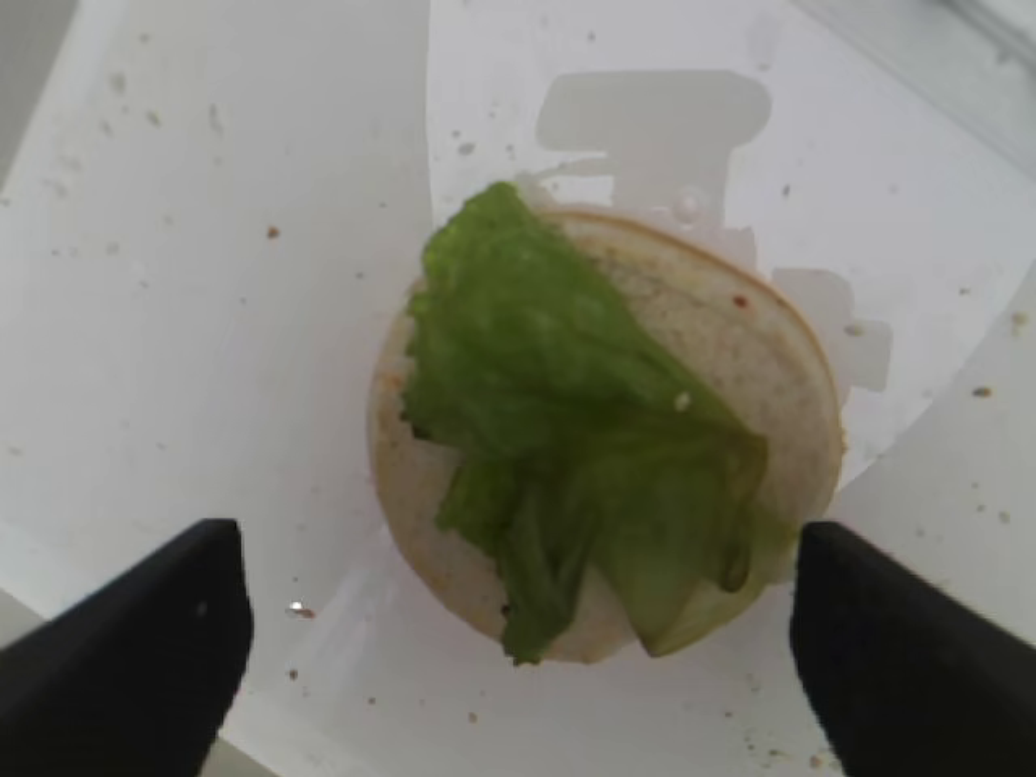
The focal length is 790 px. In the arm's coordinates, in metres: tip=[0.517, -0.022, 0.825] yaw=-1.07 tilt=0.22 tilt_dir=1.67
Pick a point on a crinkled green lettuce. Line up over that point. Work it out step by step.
Crinkled green lettuce: pixel (565, 437)
Going straight down, the gripper lands at: (545, 516)
Gap right in the picture ≈ 0.004 m
Gap up in the picture ≈ 0.015 m
Picture right, in the arm's axes = (cos(yaw), sin(yaw)) = (cos(-1.07), sin(-1.07)) = (0.480, -0.877)
Picture up, in the arm's axes = (-sin(yaw), cos(yaw)) = (0.877, 0.480)
Move = gap right · picture right + gap up · picture up = 0.004 · (0.480, -0.877) + 0.015 · (0.877, 0.480) = (0.015, 0.004) m
Goal = tip + move = (0.517, -0.022) + (0.015, 0.004) = (0.532, -0.018) m
Distance to move = √(0.015² + 0.004²) = 0.016 m
Lined up before the move (within 0.02 m)? 0.016 < 0.02, so yes
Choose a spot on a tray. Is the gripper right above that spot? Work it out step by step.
Tray: pixel (195, 242)
Going straight down, the gripper lands at: (545, 516)
Gap right in the picture ≈ -0.077 m
Gap up in the picture ≈ 0.042 m
Picture right, in the arm's axes = (cos(yaw), sin(yaw)) = (cos(-1.07), sin(-1.07)) = (0.480, -0.877)
Picture up, in the arm's axes = (-sin(yaw), cos(yaw)) = (0.877, 0.480)
Move = gap right · picture right + gap up · picture up = -0.077 · (0.480, -0.877) + 0.042 · (0.877, 0.480) = (0.000, 0.088) m
Goal = tip + move = (0.517, -0.022) + (0.000, 0.088) = (0.517, 0.066) m
Distance to move = √(0.000² + 0.088²) = 0.088 m
Lined up (within 0.02 m)? 0.088 ≥ 0.02, so no
